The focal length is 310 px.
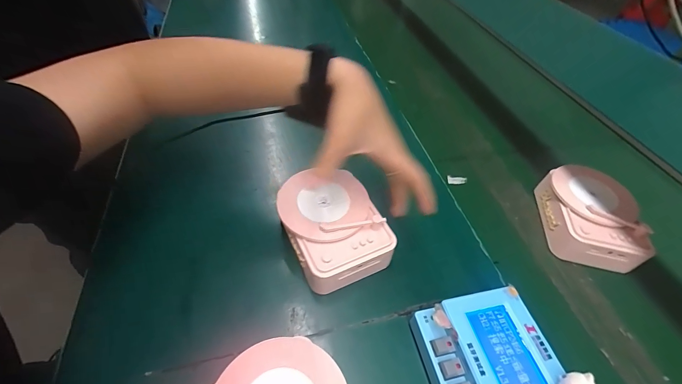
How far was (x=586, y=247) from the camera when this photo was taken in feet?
1.201

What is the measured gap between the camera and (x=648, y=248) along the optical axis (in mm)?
359

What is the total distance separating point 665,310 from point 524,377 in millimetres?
282

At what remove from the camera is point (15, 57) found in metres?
0.265

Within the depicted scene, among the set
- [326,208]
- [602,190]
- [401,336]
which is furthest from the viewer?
[602,190]

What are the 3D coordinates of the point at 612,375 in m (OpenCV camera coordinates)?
(0.268, 0.181, 0.304)

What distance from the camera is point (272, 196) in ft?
1.336

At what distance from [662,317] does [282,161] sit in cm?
52.0

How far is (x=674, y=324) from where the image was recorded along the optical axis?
0.370m

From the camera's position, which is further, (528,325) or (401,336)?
(401,336)

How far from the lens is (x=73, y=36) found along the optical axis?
0.354m

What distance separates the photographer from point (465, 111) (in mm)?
735

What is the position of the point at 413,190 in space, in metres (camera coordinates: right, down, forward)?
(0.075, -0.002, 0.317)

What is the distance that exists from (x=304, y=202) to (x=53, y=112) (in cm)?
21.8

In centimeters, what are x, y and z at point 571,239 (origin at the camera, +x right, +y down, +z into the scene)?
(27.6, 5.7, 36.8)

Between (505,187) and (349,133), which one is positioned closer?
(349,133)

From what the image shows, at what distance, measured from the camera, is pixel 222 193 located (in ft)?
1.314

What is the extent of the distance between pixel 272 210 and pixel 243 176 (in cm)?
6.3

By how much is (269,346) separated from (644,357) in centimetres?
37.8

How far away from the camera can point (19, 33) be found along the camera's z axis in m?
0.360

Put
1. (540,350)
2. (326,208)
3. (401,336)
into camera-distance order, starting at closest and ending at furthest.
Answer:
(540,350) < (401,336) < (326,208)

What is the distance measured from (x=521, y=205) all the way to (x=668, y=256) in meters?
0.283

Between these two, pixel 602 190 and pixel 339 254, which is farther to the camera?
pixel 602 190
